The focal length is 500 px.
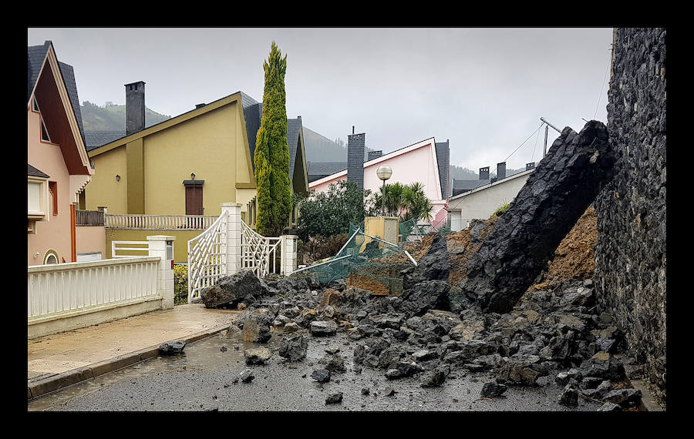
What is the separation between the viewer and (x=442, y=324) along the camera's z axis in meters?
7.86

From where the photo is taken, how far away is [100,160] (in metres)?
22.4

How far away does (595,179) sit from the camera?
25.2 ft

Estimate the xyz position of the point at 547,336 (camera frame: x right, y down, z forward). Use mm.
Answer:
(2669, 1563, 6648)

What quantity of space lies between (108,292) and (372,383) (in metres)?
5.29

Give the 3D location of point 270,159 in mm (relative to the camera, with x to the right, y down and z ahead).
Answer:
(-2863, -2230, 18672)

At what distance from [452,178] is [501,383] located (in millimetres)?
47089

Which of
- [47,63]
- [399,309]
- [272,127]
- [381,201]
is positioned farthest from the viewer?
[381,201]

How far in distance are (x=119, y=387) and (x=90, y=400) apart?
413mm

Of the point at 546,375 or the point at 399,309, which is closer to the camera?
the point at 546,375

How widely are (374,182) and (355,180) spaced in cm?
226

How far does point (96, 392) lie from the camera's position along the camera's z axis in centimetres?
489

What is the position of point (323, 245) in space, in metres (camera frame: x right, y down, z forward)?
(-0.97, 1.06, 20.56)

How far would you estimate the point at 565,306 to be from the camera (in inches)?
337

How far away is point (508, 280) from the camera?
8.72m

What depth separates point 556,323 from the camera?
290 inches

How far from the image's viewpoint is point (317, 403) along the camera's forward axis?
184 inches

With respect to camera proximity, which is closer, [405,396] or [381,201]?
[405,396]

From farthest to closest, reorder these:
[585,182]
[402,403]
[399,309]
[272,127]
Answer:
[272,127], [399,309], [585,182], [402,403]

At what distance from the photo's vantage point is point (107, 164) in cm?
2238

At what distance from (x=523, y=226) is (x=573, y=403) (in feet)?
13.9

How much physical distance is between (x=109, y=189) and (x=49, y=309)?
16.6m

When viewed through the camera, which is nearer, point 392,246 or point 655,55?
point 655,55
